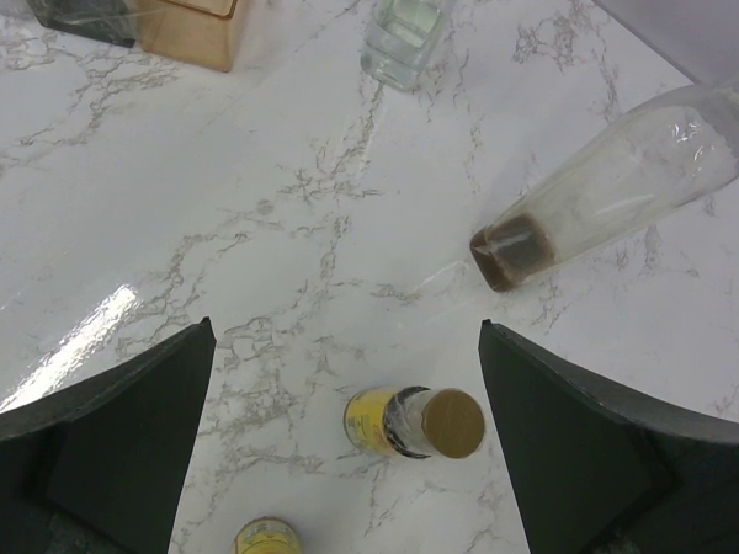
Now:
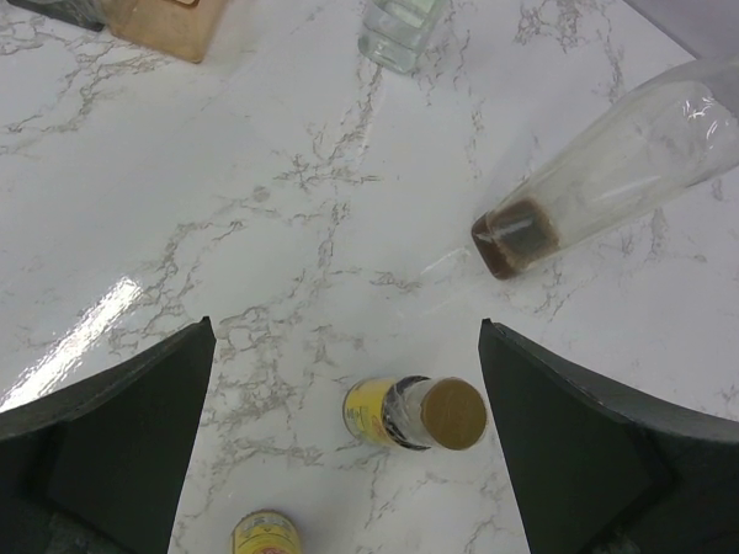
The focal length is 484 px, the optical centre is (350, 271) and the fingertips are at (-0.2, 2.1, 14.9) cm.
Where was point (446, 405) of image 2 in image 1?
[445, 414]
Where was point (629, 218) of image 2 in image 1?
[624, 234]
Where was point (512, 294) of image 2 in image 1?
[510, 306]
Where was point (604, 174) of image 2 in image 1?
[599, 191]
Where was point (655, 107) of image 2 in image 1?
[648, 129]
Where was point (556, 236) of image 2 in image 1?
[552, 251]
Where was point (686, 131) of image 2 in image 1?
[676, 153]
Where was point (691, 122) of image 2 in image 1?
[680, 145]
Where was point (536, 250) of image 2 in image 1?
[533, 264]
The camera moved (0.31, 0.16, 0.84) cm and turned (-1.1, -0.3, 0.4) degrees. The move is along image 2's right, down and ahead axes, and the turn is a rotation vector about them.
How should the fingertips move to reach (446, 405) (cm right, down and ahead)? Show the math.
In image 1: (445, 414)
Lens distortion: small
Without the rotation = (445, 414) rotated by (1.1, 0.3, -0.4) degrees = (448, 403)
Shift in x = 448 − 446 = 2 px, too small to triangulate
Depth ≈ 19.5 cm
Right of the camera = (x − centre x) × depth / focal length = (446 − 350) × 19.5 / 484 = 3.9 cm
Down from the camera = (y − centre y) × depth / focal length = (405 − 271) × 19.5 / 484 = 5.4 cm
Offset = (right, down, depth) − fingertips = (3.9, 5.4, 19.5) − (-0.2, 2.1, 14.9) = (4.1, 3.3, 4.6) cm
Between the fingers? no
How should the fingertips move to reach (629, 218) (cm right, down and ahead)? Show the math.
In image 1: (624, 234)
Lens distortion: small
Without the rotation = (624, 234) rotated by (1.1, 0.3, -0.4) degrees = (628, 223)
Shift in y = 223 − 218 = 5 px, too small to triangulate
Depth ≈ 25.9 cm
Right of the camera ≈ 15.2 cm
Down from the camera ≈ -2.9 cm
Offset = (right, down, depth) − fingertips = (15.2, -2.9, 25.9) − (-0.2, 2.1, 14.9) = (15.4, -5.0, 11.0) cm
Between the fingers? no
